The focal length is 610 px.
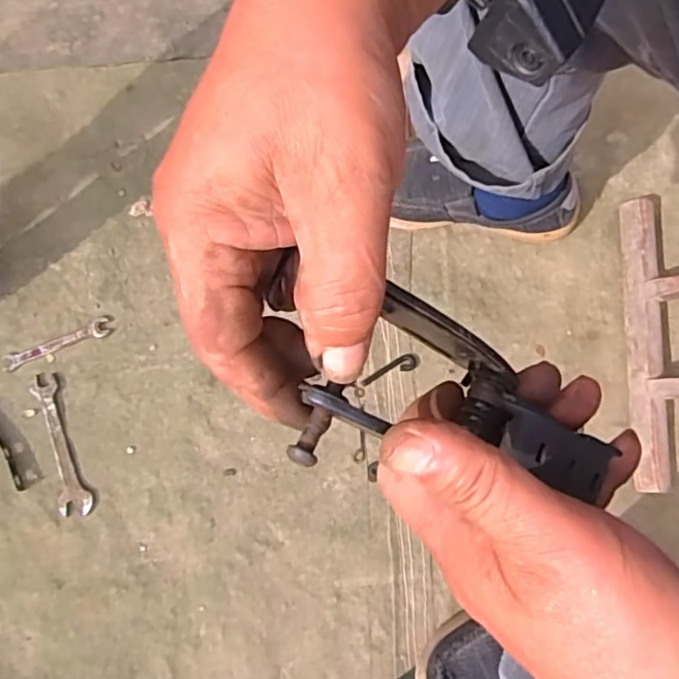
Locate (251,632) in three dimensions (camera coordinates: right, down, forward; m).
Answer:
(-0.085, 0.283, 0.594)

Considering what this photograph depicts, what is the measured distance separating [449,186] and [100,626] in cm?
55.9

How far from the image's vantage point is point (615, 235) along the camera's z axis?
710 mm

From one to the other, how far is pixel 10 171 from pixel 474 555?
711 millimetres

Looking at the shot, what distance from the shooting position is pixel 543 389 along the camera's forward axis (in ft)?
0.81

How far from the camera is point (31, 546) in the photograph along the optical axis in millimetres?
605

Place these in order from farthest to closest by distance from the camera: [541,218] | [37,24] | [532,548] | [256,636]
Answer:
[37,24] → [541,218] → [256,636] → [532,548]

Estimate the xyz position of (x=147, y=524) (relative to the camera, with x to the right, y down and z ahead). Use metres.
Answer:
(-0.194, 0.187, 0.620)

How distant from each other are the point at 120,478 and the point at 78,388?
0.11 metres

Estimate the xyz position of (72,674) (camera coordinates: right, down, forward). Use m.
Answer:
(-0.250, 0.313, 0.575)

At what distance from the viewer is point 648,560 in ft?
0.57

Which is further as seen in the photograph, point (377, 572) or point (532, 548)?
point (377, 572)

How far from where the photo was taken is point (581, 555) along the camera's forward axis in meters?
0.17

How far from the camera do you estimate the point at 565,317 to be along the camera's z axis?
2.284 ft

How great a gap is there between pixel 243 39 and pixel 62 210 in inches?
23.97

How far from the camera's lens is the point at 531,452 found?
0.762 ft

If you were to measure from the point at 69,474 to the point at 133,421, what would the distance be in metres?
0.08

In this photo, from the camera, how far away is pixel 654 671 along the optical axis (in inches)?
6.50

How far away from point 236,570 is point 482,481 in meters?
0.49

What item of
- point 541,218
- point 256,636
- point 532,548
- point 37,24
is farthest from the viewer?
point 37,24

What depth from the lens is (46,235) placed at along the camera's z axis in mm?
689

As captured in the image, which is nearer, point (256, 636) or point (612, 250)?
point (256, 636)

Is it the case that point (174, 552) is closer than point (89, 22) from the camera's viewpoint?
Yes
